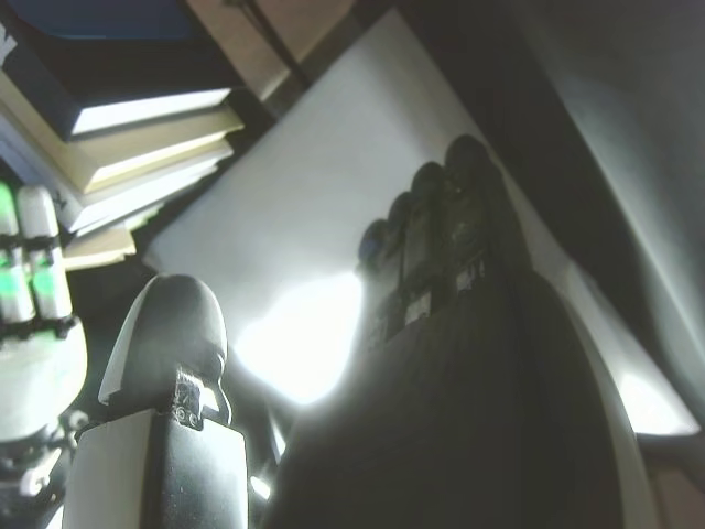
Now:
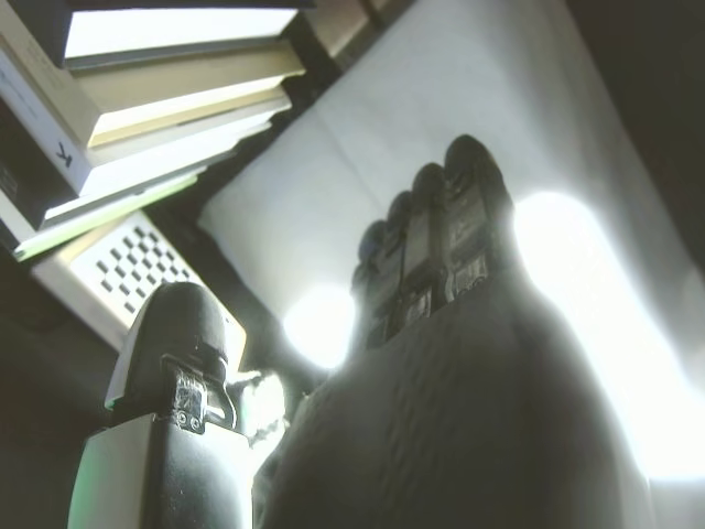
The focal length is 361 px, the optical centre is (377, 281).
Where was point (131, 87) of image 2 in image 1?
[116, 148]
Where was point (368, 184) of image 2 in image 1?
[302, 212]
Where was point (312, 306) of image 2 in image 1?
[261, 326]
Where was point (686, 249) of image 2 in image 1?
[559, 244]
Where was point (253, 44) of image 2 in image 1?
[201, 110]
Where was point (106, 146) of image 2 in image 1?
[95, 191]
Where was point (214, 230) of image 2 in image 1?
[159, 264]
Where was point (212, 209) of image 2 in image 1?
[157, 246]
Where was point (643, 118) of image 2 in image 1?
[507, 148]
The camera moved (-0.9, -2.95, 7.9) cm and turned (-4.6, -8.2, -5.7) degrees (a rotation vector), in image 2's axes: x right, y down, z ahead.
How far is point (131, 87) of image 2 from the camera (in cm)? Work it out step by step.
Match in image 1: (116, 148)
Lens distortion: small
Corrected for the turn = (116, 148) rotated by (4.6, 8.2, 5.7) degrees = (195, 105)
Parallax in x = 195 - 131 = 64 px
Pixels from centre = 195 - 377 = -182 px
Depth = (focal length × move right - pixels from centre × move ahead) / parallax = (361 × (-0.9) - (-182) × 7.9) / 64 = (-324.9 - (-1437.8)) / 64 = 1112.9 / 64 = 17.4 cm
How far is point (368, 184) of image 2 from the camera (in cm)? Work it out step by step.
Match in image 1: (302, 212)
Lens distortion: small
Corrected for the turn = (302, 212) rotated by (4.6, 8.2, 5.7) degrees = (362, 178)
Parallax in x = 362 - 368 = -6 px, too small to triangulate
Estimated depth ≈ 39.7 cm
